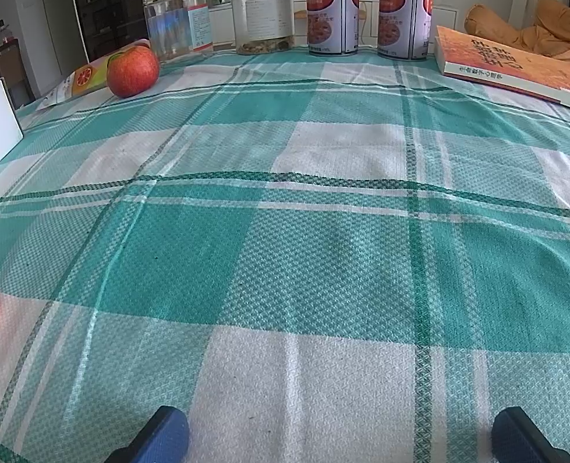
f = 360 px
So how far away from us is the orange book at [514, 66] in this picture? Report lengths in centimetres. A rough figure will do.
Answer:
32 cm
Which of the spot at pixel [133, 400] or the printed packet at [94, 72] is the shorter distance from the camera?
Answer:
The spot at pixel [133, 400]
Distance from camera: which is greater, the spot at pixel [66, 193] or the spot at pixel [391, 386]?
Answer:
The spot at pixel [66, 193]
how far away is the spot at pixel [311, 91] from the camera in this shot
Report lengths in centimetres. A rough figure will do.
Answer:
31 cm
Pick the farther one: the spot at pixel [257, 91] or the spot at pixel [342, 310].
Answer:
The spot at pixel [257, 91]
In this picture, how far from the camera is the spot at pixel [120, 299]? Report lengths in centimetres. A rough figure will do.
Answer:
15 cm
